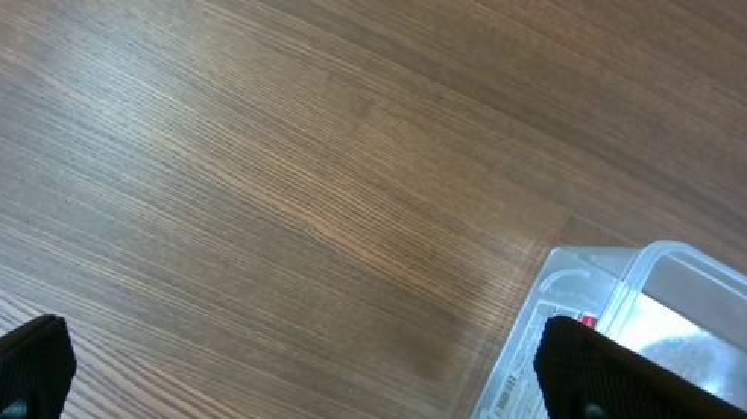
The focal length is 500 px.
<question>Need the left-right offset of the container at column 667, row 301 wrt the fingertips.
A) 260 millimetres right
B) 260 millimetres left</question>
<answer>A</answer>
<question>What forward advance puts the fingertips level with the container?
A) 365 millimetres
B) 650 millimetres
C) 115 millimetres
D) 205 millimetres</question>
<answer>D</answer>
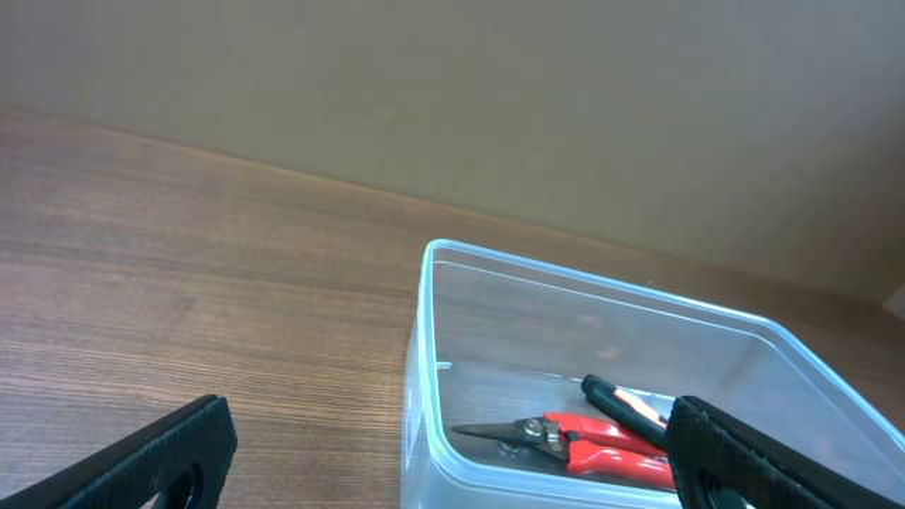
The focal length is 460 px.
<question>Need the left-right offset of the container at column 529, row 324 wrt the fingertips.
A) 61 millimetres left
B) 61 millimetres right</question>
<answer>B</answer>
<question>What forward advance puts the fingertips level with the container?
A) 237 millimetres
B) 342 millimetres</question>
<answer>A</answer>
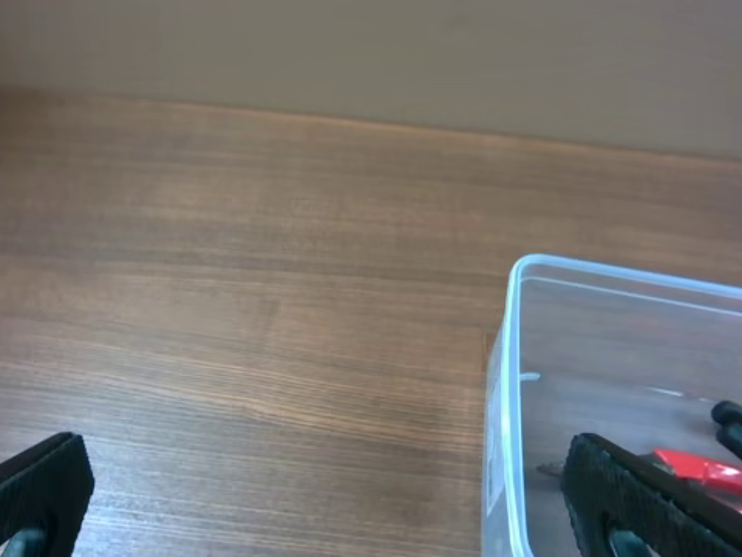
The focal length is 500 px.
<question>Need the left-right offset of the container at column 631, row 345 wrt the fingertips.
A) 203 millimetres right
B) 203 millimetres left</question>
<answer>A</answer>
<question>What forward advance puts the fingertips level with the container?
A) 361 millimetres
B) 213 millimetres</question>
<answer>B</answer>
